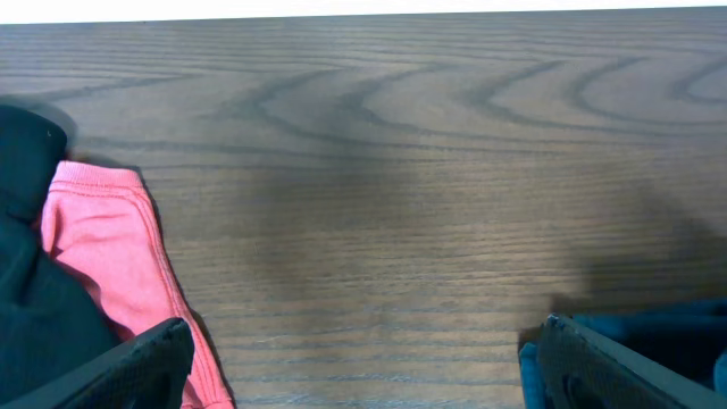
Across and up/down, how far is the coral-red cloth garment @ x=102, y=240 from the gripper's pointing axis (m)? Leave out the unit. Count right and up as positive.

[-0.179, -0.058]

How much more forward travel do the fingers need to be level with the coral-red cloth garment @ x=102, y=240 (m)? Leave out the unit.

0.141

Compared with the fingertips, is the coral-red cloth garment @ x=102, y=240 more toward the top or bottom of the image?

top

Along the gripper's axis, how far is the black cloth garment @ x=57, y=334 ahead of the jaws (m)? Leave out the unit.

0.091

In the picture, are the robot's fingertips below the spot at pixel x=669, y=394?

no

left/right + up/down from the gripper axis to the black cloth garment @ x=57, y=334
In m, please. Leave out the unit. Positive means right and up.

[-0.185, -0.094]

